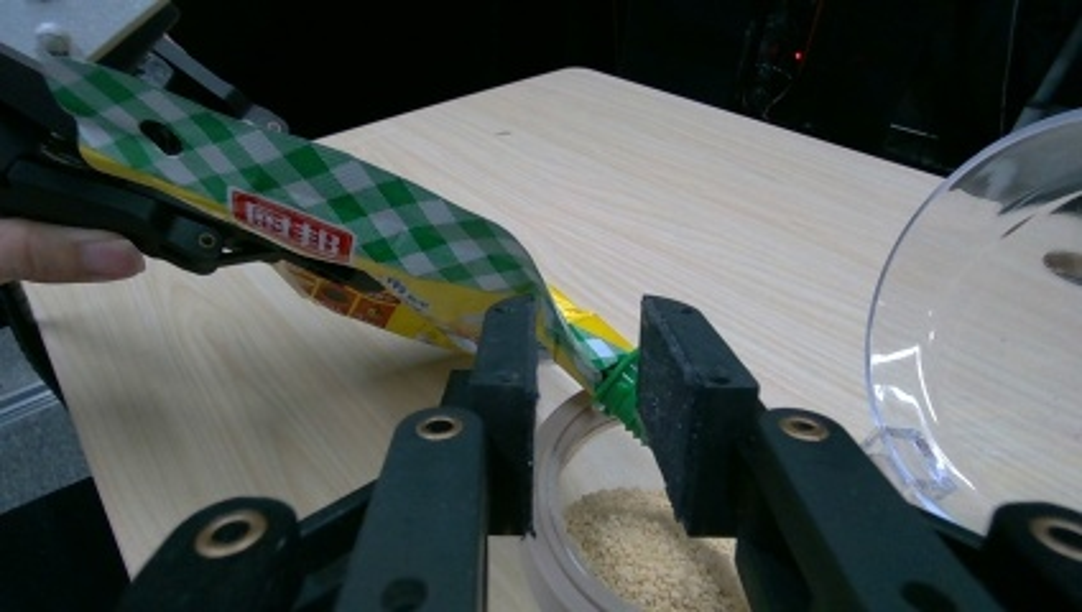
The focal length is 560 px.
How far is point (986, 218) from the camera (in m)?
0.118
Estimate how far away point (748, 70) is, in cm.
176.4
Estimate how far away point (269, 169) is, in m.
0.145
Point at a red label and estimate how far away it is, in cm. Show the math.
Position in the image: (320, 238)
Edges: (231, 205), (350, 250)
Apparent size = √((350 - 231)² + (250 - 205)²) = 127 px
Real size ≈ 3.3 cm
Distance from the camera = focal length × real size / apparent size = 560 × 3.3 / 127 = 14.6 cm
